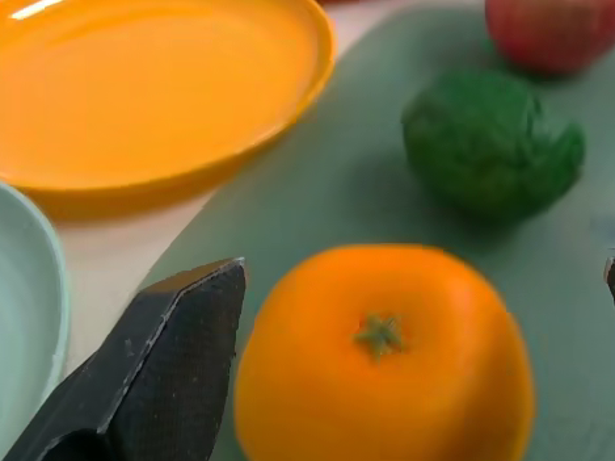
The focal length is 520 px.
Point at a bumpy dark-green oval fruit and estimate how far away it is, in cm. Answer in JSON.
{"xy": [489, 149], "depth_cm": 17.2}
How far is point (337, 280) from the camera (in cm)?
12.3
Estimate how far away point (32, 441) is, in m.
0.06
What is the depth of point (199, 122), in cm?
25.0
